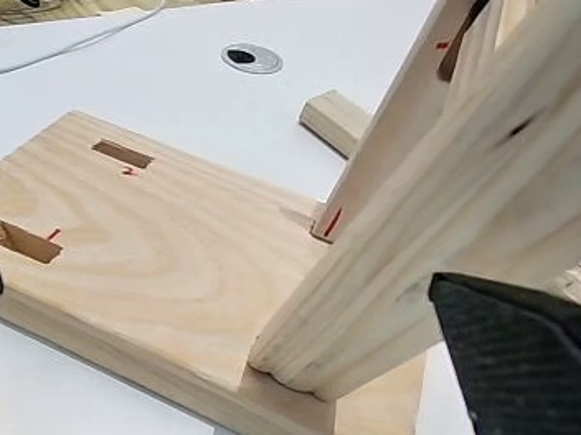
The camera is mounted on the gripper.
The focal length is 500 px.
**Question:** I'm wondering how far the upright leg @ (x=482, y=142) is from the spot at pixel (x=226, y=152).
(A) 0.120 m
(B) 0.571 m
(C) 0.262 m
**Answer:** C

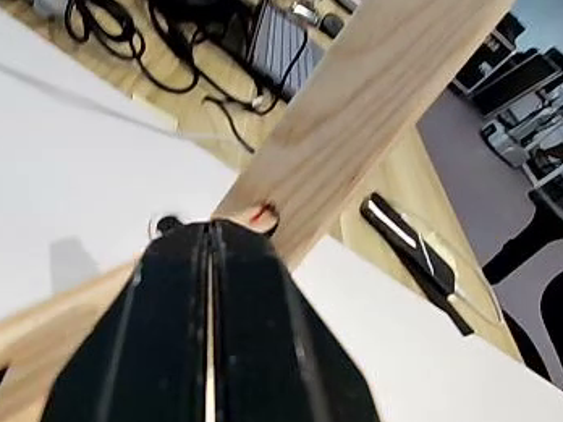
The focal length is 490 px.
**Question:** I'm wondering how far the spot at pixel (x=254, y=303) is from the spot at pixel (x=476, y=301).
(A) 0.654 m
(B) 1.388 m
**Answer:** A

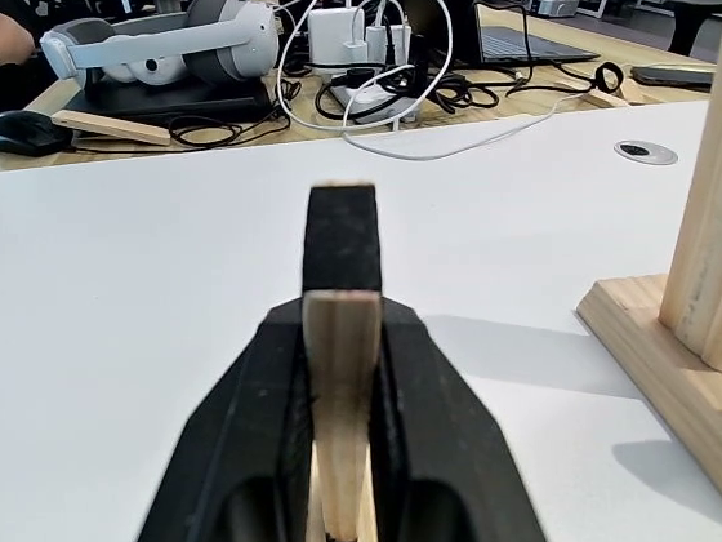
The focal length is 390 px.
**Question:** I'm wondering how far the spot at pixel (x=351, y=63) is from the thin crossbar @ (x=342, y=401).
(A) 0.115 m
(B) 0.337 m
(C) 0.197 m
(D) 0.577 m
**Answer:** D

